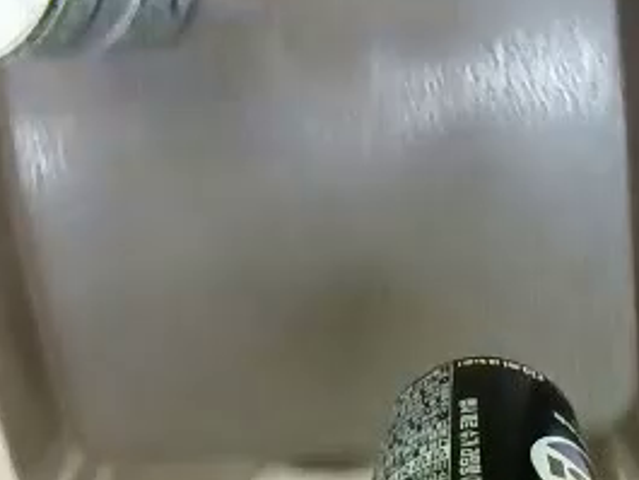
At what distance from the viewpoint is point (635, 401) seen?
33.2cm

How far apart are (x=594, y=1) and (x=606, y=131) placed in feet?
0.161

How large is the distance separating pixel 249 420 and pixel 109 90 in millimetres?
148

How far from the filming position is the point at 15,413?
0.366 metres

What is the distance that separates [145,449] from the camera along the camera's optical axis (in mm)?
377

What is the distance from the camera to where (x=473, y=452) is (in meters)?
0.166

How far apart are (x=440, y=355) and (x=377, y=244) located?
5.1cm

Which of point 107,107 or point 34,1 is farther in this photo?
point 107,107

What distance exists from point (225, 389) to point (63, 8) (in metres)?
0.189

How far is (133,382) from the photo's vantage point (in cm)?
37.0

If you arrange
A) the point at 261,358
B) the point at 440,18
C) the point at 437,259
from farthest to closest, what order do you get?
the point at 261,358
the point at 437,259
the point at 440,18

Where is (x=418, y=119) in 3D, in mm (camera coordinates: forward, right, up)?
(323, 36, 45)

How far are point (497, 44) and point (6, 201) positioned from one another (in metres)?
0.211

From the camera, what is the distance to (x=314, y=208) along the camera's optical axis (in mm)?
338

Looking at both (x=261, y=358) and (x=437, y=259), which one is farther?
(x=261, y=358)

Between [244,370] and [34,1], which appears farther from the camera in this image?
[244,370]

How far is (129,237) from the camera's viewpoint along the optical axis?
354 millimetres

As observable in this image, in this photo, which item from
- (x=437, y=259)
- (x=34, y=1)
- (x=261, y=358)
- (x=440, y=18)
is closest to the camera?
(x=34, y=1)

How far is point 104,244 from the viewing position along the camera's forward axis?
35.7 cm

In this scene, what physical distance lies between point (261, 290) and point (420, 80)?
104 millimetres

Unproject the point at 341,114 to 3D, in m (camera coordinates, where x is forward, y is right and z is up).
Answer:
(0.327, 0.007, 0.047)

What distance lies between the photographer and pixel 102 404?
0.376 metres

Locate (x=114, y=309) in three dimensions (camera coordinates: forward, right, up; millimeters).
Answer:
(363, -87, -28)
